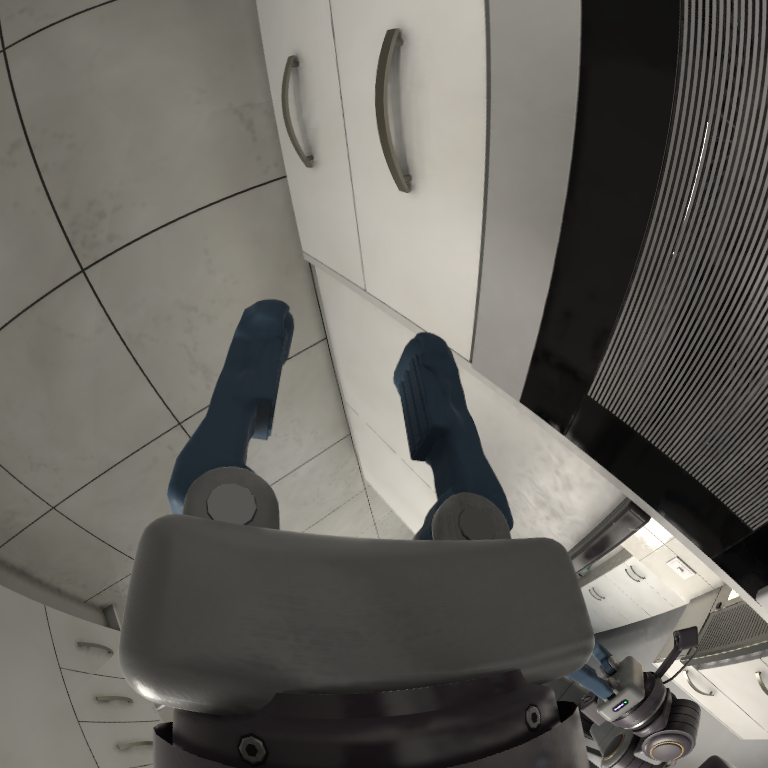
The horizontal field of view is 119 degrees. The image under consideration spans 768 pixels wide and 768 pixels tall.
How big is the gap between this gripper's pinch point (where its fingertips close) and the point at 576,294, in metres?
0.25

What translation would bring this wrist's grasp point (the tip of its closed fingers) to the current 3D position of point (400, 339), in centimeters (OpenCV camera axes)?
(4.1, -6.5, 51.9)

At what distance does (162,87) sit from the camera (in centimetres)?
44.7

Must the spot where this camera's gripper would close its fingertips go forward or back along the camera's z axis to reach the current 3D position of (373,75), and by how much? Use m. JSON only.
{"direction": "forward", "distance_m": 0.193}

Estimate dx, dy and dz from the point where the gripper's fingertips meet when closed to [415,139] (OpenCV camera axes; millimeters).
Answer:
(46, -247, 212)

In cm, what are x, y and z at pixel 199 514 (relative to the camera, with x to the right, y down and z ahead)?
(-3.2, 2.3, 5.7)

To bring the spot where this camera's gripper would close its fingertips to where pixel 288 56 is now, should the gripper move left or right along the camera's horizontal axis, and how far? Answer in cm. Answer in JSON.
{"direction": "left", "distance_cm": 13.2}

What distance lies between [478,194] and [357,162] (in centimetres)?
20.4

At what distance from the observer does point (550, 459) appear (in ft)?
1.52

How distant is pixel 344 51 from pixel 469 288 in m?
0.34

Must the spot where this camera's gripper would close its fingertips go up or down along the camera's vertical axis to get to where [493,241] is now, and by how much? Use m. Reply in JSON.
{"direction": "up", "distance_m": 0.124}

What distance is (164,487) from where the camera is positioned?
99.8 cm

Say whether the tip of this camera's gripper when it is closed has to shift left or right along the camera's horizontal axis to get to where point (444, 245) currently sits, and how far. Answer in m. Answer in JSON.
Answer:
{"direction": "right", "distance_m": 0.081}

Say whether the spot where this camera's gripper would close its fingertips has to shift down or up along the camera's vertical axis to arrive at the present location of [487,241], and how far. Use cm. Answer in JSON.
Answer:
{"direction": "up", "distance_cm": 12.6}

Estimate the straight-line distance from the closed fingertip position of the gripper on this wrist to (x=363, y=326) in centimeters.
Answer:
62.4

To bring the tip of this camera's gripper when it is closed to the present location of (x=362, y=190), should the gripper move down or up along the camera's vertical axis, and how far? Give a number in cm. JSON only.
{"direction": "up", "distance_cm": 25.2}

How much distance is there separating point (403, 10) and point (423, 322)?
1.314 feet

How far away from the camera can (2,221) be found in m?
0.37

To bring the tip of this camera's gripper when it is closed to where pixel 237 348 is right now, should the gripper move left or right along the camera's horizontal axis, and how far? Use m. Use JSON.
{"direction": "left", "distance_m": 0.027}

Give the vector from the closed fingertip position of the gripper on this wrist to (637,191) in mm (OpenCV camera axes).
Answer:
(187, -120, 68)
